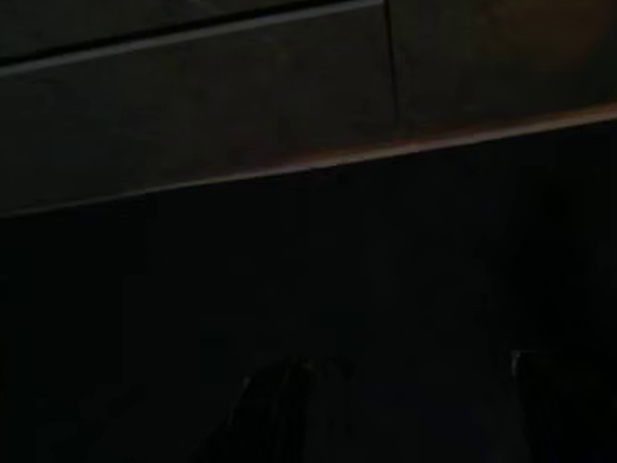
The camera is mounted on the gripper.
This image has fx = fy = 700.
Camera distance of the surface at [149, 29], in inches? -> 16.2 inches
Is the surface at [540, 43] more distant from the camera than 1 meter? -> no
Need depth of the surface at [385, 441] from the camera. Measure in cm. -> 72.2 centimeters
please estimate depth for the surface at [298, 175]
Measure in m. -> 0.782 meters
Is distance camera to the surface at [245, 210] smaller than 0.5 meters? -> no
